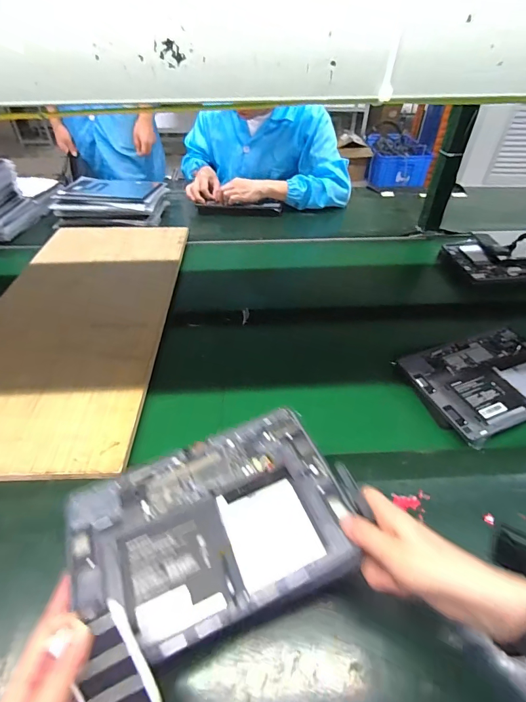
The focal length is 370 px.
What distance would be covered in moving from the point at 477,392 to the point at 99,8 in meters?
0.610

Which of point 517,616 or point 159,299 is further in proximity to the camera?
point 159,299

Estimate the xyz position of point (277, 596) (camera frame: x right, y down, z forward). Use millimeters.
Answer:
(12, 201, 301)

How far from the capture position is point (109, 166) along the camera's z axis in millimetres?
1490

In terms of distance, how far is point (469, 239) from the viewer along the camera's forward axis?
36.24 inches

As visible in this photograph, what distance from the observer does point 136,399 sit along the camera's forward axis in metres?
0.559

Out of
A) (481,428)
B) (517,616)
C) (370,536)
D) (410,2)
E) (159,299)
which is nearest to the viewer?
(410,2)

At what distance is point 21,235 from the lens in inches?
40.35

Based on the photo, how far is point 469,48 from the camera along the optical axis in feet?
0.673

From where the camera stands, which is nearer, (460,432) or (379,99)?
(379,99)

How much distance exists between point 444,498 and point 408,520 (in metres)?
0.199

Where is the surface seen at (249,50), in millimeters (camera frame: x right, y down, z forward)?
(-7, -165, 201)

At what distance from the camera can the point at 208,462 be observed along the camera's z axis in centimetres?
39.4

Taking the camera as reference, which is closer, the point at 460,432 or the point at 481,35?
the point at 481,35

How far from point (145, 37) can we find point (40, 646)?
39.0 cm

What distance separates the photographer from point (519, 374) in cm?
59.5

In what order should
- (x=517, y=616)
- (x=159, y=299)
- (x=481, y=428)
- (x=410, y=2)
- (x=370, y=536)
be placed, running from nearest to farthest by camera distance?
(x=410, y=2) < (x=517, y=616) < (x=370, y=536) < (x=481, y=428) < (x=159, y=299)

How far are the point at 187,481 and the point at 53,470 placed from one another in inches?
8.43

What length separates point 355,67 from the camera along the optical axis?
8.21 inches

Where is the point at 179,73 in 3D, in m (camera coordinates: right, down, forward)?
(-0.047, -0.155, 0.206)

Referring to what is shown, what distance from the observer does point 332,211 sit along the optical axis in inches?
44.06

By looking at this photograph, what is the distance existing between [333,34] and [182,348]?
0.618 metres

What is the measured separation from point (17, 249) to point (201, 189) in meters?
0.547
